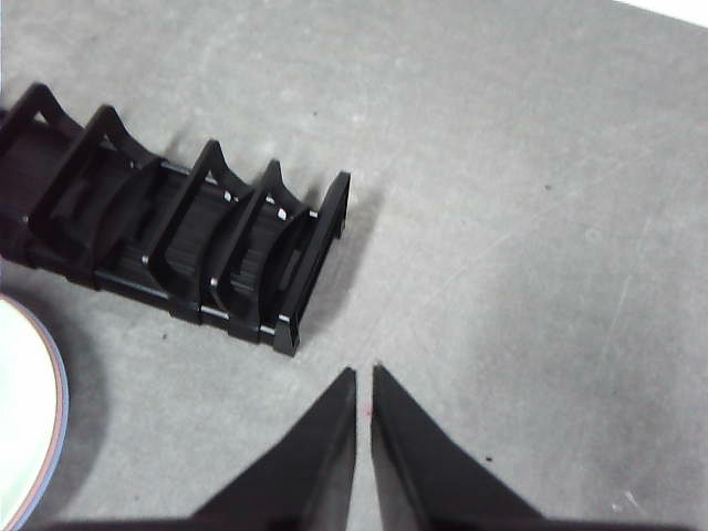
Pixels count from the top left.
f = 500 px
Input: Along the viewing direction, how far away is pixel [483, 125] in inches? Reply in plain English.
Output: Looks like 19.1 in.
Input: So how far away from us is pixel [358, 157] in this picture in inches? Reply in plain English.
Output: That's 17.9 in.
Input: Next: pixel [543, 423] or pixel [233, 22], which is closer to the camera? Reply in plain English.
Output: The nearer one is pixel [543, 423].
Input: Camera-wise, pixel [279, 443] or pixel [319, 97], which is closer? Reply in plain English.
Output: Pixel [279, 443] is closer to the camera.
